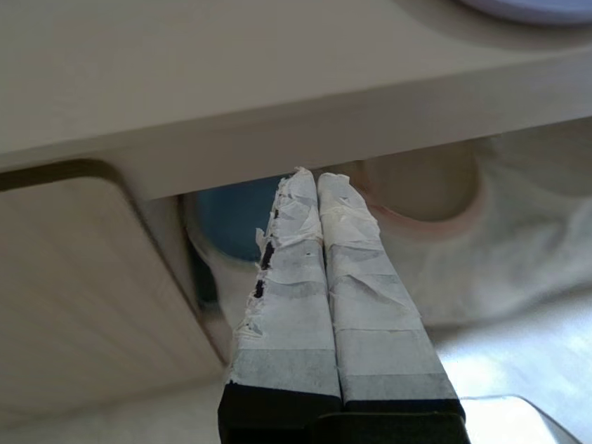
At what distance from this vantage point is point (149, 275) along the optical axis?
448mm

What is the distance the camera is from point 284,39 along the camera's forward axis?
0.313 metres

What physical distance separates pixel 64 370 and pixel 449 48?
68.9cm

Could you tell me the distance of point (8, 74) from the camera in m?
0.295

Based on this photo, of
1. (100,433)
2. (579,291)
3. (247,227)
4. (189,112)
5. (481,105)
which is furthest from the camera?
(579,291)

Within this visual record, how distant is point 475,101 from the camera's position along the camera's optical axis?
34.2 cm

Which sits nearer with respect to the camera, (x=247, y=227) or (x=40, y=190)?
(x=40, y=190)

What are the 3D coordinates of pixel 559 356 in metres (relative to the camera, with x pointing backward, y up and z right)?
(-1.112, -0.321, 0.628)

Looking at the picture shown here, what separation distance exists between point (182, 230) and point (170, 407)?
0.565m

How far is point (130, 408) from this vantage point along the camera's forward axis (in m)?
1.016

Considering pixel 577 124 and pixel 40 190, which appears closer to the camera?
pixel 40 190

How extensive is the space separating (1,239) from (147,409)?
799mm

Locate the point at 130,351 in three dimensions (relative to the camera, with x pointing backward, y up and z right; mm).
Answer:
(-672, -193, -247)

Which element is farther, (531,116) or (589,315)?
(589,315)

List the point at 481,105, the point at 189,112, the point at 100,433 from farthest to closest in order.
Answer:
the point at 100,433, the point at 481,105, the point at 189,112

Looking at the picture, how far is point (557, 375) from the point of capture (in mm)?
1093

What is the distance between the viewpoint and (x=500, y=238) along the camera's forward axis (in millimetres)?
752

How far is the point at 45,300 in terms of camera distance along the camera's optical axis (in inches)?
17.74

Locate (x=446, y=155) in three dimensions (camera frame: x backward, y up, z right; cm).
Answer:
(-77.9, 11.2, 25.4)

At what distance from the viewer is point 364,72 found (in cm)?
30.0

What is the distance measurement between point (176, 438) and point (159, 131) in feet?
2.974

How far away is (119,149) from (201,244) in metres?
0.394

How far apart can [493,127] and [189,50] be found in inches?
10.14
